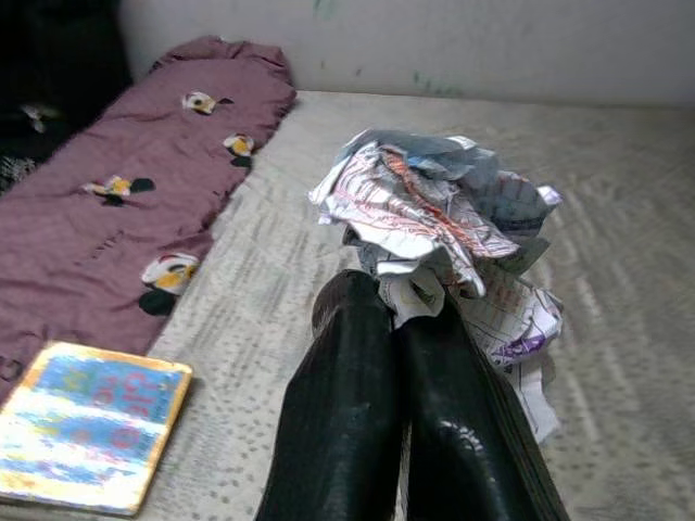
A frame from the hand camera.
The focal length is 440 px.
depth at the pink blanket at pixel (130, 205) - 85 cm
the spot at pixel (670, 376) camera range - 56 cm
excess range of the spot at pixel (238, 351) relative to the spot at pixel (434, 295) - 52 cm
